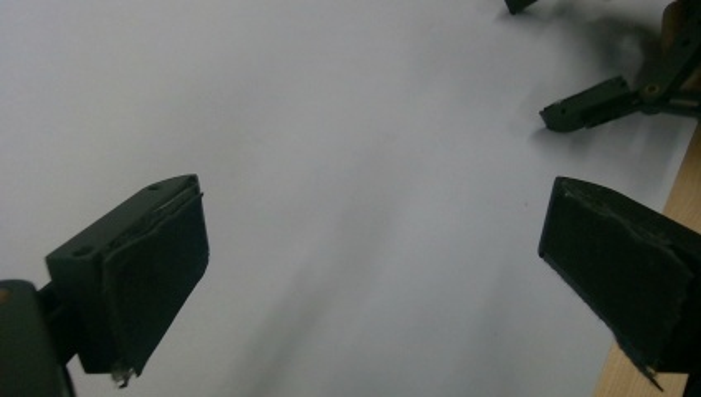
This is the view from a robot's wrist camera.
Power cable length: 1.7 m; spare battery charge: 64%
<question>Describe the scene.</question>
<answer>Two dark gripper fingers reach in from the lower left and right over a mostly bare, pale grey-white surface with soft shadows. Part of another dark, jointed gripper-like device is at the upper right, and a strip of light wood shows along the right edge.</answer>
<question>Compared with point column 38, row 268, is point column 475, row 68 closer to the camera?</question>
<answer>No</answer>
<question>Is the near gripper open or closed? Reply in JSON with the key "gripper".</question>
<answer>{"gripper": "open"}</answer>
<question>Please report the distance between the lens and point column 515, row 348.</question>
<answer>16.9 cm</answer>
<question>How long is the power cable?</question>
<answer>1.7 m</answer>
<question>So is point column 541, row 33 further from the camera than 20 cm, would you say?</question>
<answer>Yes</answer>
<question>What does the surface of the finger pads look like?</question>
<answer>The pads have a dark, rough surface with frayed, ragged edges.</answer>
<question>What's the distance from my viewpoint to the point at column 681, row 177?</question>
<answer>21.3 cm</answer>
